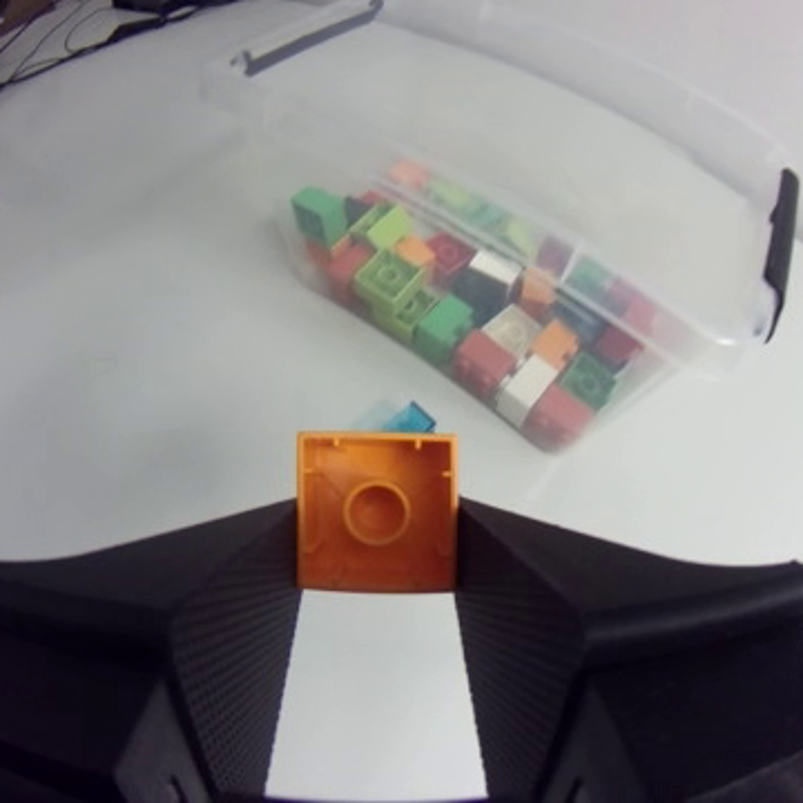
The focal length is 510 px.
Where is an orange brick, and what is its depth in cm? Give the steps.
Pixel: (378, 511)
Opposite edges: (378, 433), (378, 592)
Size in pixels = 592 - 433 = 159 px
Physical size: about 3.1 cm
Distance from the camera = focal length * physical size / size in pixels = 510 * 3.1 / 159 = 9.9 cm
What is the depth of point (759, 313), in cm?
13.8
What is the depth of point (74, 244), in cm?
39.6
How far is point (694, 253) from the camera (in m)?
0.28
